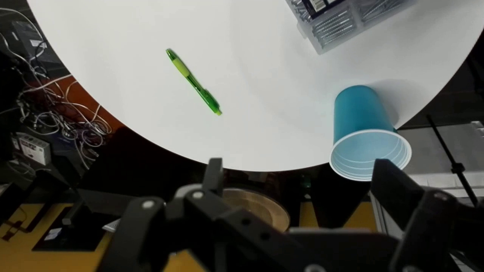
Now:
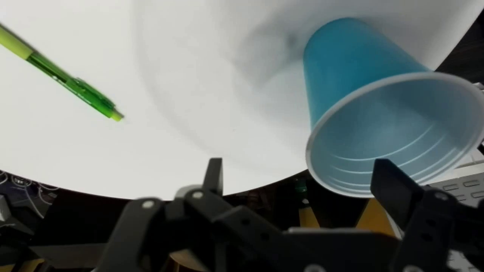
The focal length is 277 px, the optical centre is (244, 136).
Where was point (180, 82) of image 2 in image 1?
[262, 101]
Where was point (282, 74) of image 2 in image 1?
[320, 107]
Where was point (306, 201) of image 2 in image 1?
[308, 196]
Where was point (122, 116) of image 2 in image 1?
[221, 113]
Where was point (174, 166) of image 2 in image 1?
[239, 147]
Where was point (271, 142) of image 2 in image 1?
[304, 143]
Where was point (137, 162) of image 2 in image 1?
[217, 140]
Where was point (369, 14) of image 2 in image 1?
[374, 87]
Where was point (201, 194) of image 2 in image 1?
on the gripper
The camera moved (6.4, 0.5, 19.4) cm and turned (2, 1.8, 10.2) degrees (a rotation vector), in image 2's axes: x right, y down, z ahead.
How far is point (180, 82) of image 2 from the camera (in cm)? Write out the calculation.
Same point in image 1: (262, 101)
Lens distortion: small
Without the rotation = (262, 101) rotated by (-2, -1.8, -10.2) degrees = (248, 109)
Parallax in x = 248 - 180 = 68 px
Pixels from centre = 248 - 244 = 4 px
Depth = (focal length · move right - pixels from centre · move ahead) / parallax = (277 · 6.4 - 4 · 19.4) / 68 = (1772.8 - 77.6) / 68 = 1695.2 / 68 = 24.9 cm
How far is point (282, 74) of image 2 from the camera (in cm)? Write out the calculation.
Same point in image 1: (320, 107)
Lens distortion: small
Without the rotation = (320, 107) rotated by (-2, -1.8, -10.2) degrees = (305, 105)
Parallax in y = 105 - 74 = 31 px
Pixels from centre = 105 - 136 = -31 px
Depth = (focal length · move down - pixels from centre · move ahead) / parallax = (277 · 0.5 - (-31) · 19.4) / 31 = (138.5 - (-601.4)) / 31 = 739.9 / 31 = 23.9 cm
